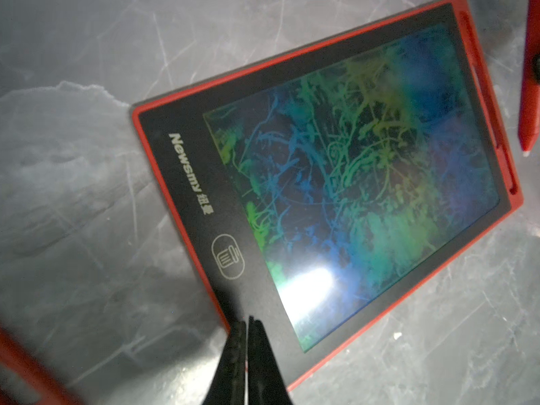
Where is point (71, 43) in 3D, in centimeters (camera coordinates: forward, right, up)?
(8.6, -8.1, 6.1)

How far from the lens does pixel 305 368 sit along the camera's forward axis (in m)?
0.118

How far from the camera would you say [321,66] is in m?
0.124

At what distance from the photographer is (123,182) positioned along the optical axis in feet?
0.300

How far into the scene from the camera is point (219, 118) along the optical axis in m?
0.104

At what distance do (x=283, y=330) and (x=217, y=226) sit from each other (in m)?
0.060

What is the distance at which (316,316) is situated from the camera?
120 mm

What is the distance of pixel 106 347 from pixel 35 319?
28 mm

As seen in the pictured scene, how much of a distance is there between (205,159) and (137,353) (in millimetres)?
84

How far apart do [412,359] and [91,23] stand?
9.22 inches

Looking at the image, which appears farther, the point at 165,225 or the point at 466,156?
the point at 466,156

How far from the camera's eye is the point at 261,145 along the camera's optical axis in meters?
0.111

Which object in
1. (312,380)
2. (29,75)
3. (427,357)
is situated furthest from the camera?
(427,357)

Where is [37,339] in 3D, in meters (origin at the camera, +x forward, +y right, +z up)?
(0.081, -0.090, -0.050)

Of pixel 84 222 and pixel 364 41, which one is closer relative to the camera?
pixel 84 222

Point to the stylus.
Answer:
[531, 87]

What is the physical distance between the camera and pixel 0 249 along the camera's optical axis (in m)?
0.077

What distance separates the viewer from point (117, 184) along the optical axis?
0.298 feet
